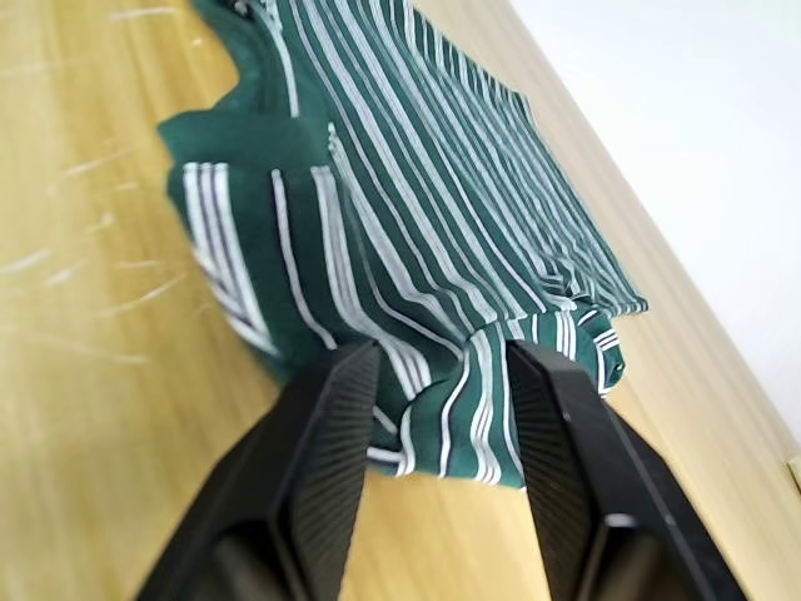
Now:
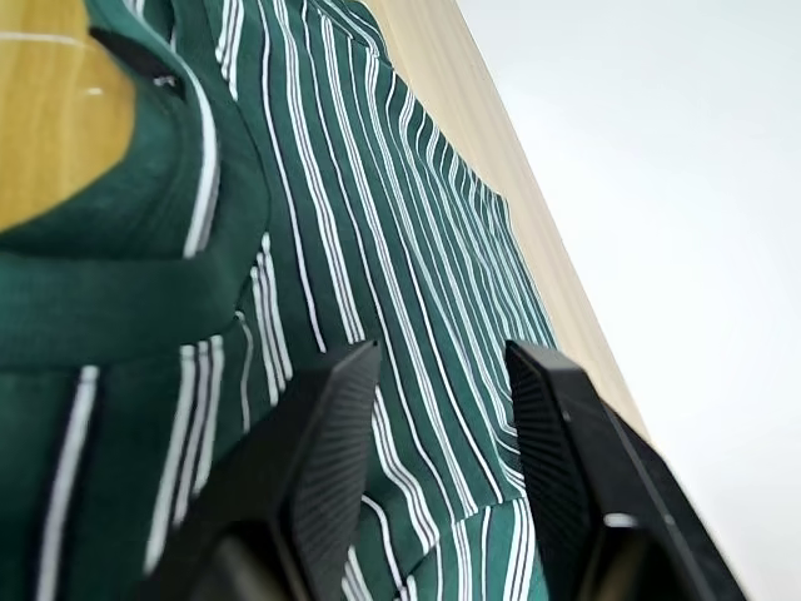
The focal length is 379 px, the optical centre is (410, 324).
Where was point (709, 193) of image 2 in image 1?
[736, 31]
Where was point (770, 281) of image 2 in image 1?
out of view
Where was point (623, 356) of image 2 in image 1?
[669, 225]
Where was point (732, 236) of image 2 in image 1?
[767, 72]
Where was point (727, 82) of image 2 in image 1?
out of view
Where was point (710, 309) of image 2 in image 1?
[754, 156]
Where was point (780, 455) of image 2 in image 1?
out of view
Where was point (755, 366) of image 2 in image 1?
out of view
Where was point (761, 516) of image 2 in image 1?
out of view
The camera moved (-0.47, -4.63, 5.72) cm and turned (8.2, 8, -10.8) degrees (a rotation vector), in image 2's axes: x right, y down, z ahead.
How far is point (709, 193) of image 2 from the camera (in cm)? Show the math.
Same point in image 1: (736, 31)
Lens distortion: too large to triangulate
Depth by eye ≈ 54.1 cm
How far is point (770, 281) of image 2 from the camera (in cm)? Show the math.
Same point in image 1: out of view, so can't triangulate
Depth by eye ≈ 50.9 cm
